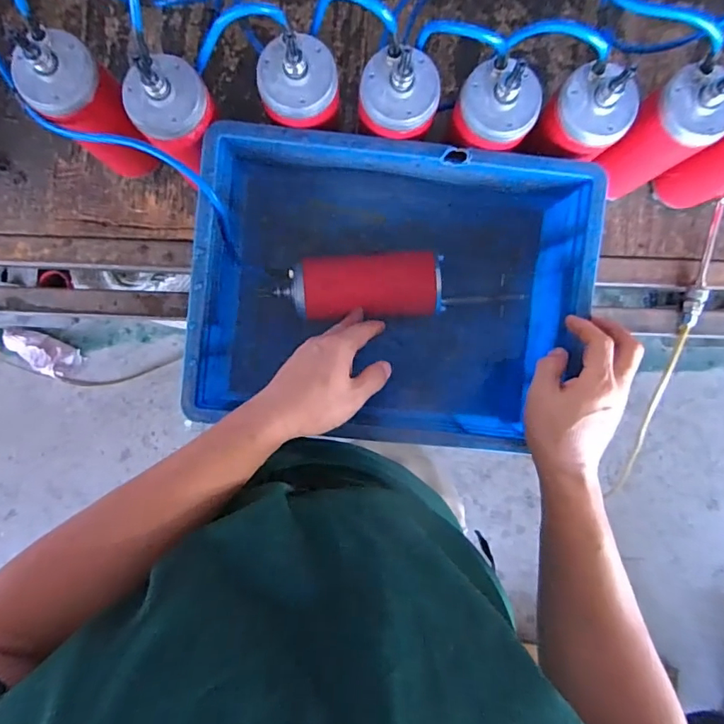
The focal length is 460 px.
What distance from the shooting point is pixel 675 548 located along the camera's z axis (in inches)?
55.03

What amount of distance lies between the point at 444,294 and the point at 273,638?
1.346ft

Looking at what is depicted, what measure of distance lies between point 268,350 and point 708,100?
0.53 metres

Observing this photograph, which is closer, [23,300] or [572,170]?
[572,170]

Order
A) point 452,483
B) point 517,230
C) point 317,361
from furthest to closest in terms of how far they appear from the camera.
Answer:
1. point 452,483
2. point 517,230
3. point 317,361

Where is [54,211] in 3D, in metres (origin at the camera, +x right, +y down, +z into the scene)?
(-0.394, -0.193, 0.593)

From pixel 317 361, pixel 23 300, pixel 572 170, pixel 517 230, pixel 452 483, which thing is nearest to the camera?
pixel 317 361

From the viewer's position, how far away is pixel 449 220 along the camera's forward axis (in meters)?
0.53

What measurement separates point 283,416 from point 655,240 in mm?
547

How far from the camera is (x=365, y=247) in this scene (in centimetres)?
57.3

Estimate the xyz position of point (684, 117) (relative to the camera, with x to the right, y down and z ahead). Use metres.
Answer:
(0.307, -0.233, 0.442)

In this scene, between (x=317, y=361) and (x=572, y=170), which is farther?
(x=572, y=170)

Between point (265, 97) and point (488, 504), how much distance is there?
1251 mm

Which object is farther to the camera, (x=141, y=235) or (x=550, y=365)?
(x=141, y=235)

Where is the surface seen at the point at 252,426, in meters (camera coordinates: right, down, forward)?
(-0.089, 0.052, 0.375)

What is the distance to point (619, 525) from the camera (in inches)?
54.48

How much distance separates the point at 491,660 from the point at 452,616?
0.103 ft

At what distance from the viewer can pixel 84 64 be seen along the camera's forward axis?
0.43 metres

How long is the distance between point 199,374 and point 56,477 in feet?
4.04

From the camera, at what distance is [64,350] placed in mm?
1336

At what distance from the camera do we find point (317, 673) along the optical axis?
0.21m

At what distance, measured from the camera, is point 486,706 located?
21.2cm

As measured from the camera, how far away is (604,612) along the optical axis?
37.6 cm
